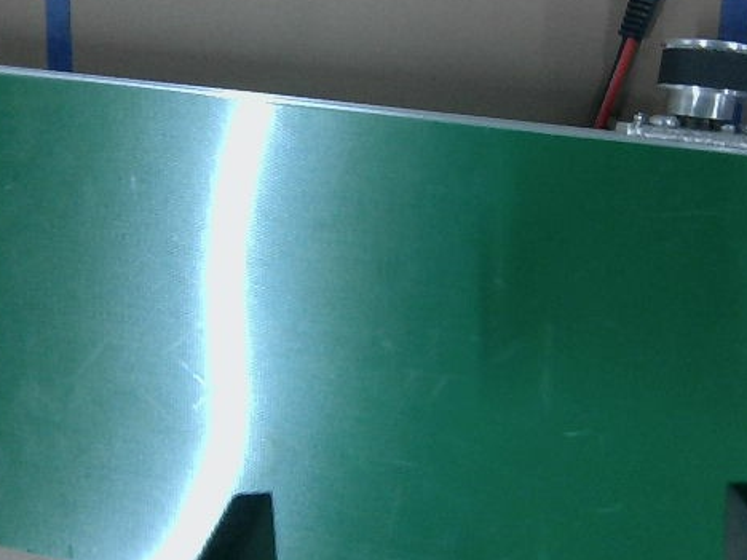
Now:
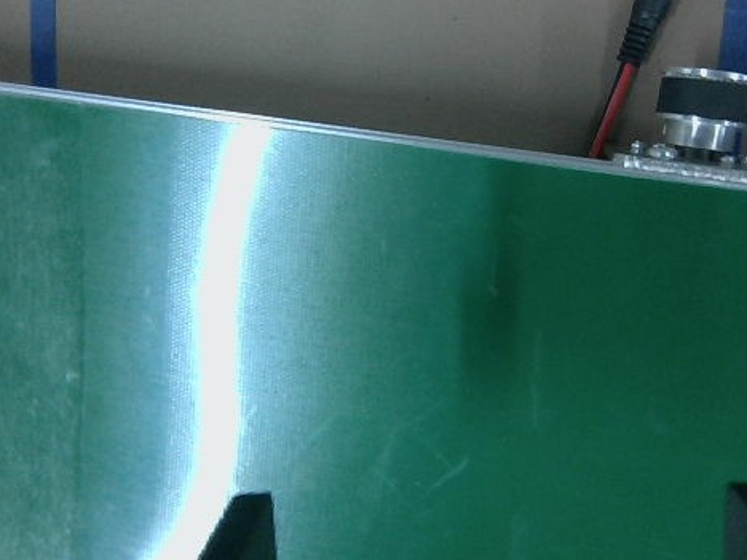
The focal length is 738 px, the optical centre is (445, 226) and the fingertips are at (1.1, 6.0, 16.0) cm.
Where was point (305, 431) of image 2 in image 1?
[316, 421]
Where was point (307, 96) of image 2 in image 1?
[314, 77]
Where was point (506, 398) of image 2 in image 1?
[519, 381]
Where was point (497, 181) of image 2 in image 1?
[502, 152]
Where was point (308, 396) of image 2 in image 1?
[319, 384]
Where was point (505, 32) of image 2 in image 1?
[508, 10]
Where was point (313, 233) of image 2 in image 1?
[320, 211]
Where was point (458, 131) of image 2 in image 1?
[463, 106]
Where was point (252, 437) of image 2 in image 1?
[262, 427]
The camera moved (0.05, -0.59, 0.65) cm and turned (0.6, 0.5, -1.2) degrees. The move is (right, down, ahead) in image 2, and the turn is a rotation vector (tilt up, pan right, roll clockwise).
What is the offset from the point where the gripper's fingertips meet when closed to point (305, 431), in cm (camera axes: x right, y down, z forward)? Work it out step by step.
Same point in image 1: (316, 421)
Lens distortion: small
Corrected for the turn = (316, 421) rotated by (-0.6, -0.5, 1.2) degrees = (305, 427)
Parallax in y = 427 - 431 = -4 px, too small to triangulate
Depth by eye ≈ 20.7 cm
Right of the camera = (x - centre x) · depth / focal length = (305 - 445) · 20.7 / 738 = -3.9 cm
Down from the camera = (y - centre y) · depth / focal length = (431 - 226) · 20.7 / 738 = 5.8 cm
Offset = (right, down, depth) - fingertips = (-3.9, 5.8, 20.7) - (1.1, 6.0, 16.0) = (-5.0, -0.2, 4.7) cm
Is that point where the fingertips would close? no
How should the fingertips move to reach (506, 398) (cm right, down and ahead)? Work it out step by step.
Same point in image 1: (519, 381)
Lens distortion: small
Corrected for the turn = (519, 381) rotated by (-0.6, -0.5, 1.2) degrees = (509, 390)
Parallax in y = 390 - 398 = -8 px, too small to triangulate
Depth by eye ≈ 19.8 cm
Right of the camera = (x - centre x) · depth / focal length = (506 - 445) · 19.8 / 738 = 1.6 cm
Down from the camera = (y - centre y) · depth / focal length = (398 - 226) · 19.8 / 738 = 4.6 cm
Offset = (right, down, depth) - fingertips = (1.6, 4.6, 19.8) - (1.1, 6.0, 16.0) = (0.5, -1.4, 3.8) cm
Is that point where the fingertips would close? no
